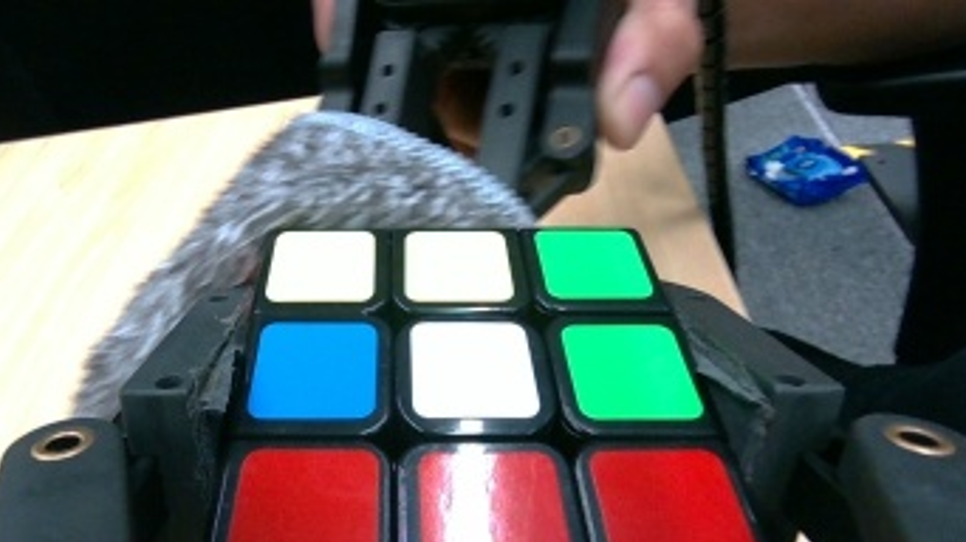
<question>the small blue packet located at (809, 167), width
A rough figure will do.</question>
<answer>Around 187 mm.</answer>
<question>What depth does the camera see the puzzle cube located at (490, 410) at? A rough figure will do.</question>
<answer>Around 79 mm.</answer>
<question>Between the pouch located at (278, 184) and the small blue packet located at (809, 167), what's the distance? A rough figure will do.</question>
<answer>Around 1480 mm.</answer>
